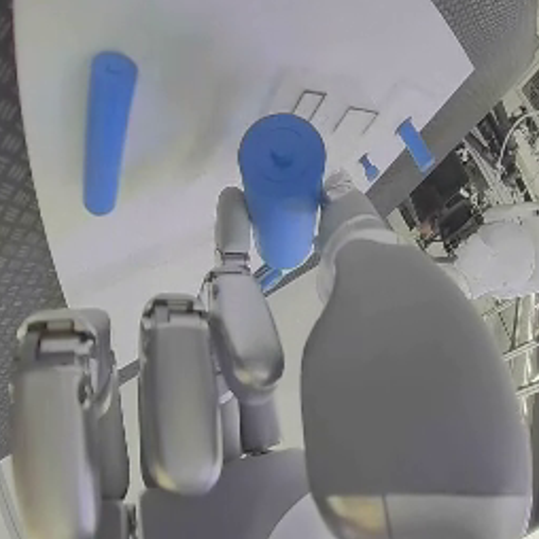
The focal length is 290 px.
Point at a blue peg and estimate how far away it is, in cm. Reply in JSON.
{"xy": [109, 128], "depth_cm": 7.4}
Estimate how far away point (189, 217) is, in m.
0.171
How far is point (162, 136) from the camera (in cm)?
11.0
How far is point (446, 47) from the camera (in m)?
0.191
